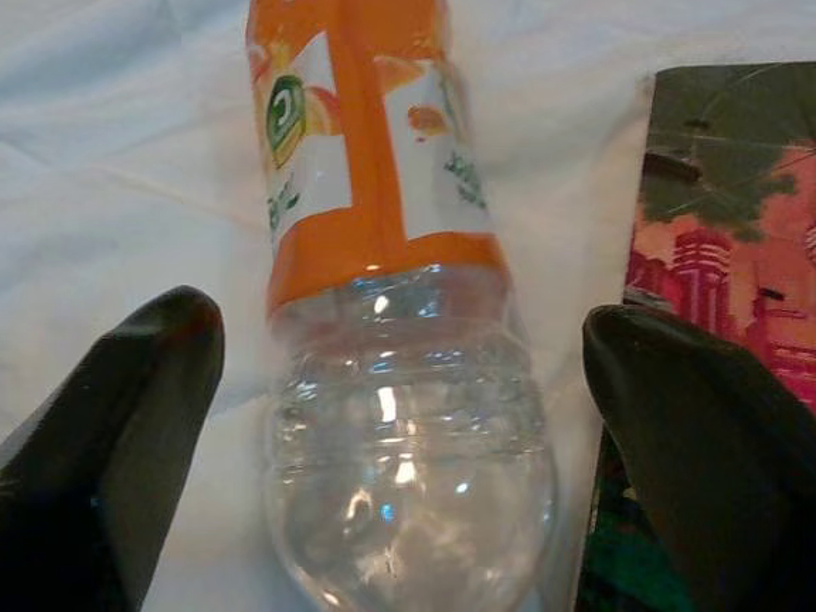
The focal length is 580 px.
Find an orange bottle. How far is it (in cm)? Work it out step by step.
Position in the image: (377, 288)
Edge pixels: (271, 278), (507, 267)
Size in the image = √((507 - 271)² + (278 - 267)²) = 236 px
True size ≈ 5.0 cm
Distance from the camera = focal length · true size / size in the image = 580 · 5.0 / 236 = 12.3 cm
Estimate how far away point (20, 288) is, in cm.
16.9
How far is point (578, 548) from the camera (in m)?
0.112
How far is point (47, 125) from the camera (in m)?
0.196
